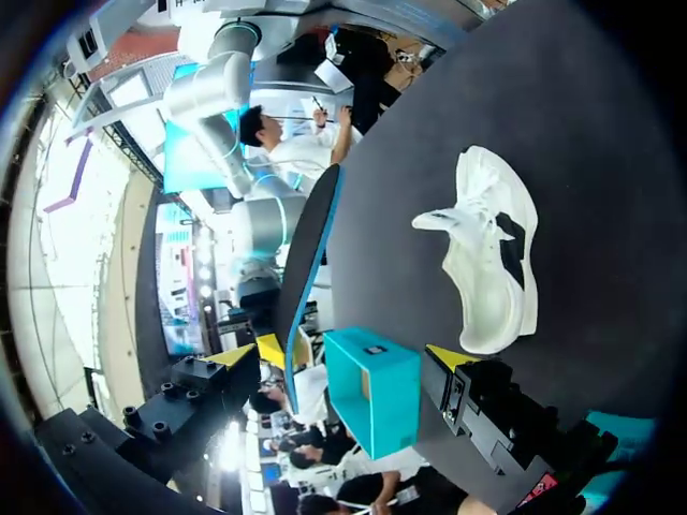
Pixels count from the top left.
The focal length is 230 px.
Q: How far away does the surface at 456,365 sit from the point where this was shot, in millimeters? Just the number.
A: 77
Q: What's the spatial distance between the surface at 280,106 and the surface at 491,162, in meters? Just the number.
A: 2.502
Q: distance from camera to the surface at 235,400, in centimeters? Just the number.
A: 8.0
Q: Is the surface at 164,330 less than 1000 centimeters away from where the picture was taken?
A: yes
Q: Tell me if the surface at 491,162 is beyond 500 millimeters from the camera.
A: no
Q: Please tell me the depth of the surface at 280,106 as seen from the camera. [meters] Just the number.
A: 1.986
